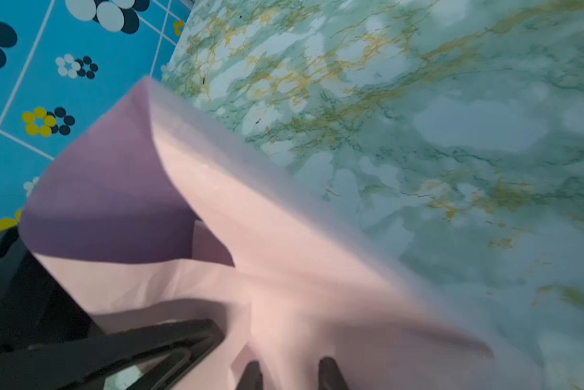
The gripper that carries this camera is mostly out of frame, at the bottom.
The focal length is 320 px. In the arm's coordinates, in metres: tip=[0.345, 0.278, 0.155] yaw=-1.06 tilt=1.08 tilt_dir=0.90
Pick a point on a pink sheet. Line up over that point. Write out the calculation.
Pink sheet: pixel (230, 227)
Where the gripper would land: (422, 373)
Offset right in the picture ≈ 0.001 m
Offset up in the picture ≈ 0.035 m
Picture right, in the arm's axes = (cos(yaw), sin(yaw)) = (cos(-1.06), sin(-1.06)) = (0.489, -0.872)
Picture up, in the arm's axes = (-sin(yaw), cos(yaw)) = (0.872, 0.489)
Move = offset right × picture right + offset up × picture up = 0.001 × (0.489, -0.872) + 0.035 × (0.872, 0.489) = (0.031, 0.016) m
New position = tip + move = (0.345, 0.278) + (0.031, 0.016) = (0.376, 0.294) m
Length of the move = √(0.031² + 0.016²) = 0.035 m
Lined up before moving (within 0.02 m)? 0.035 ≥ 0.02, so no
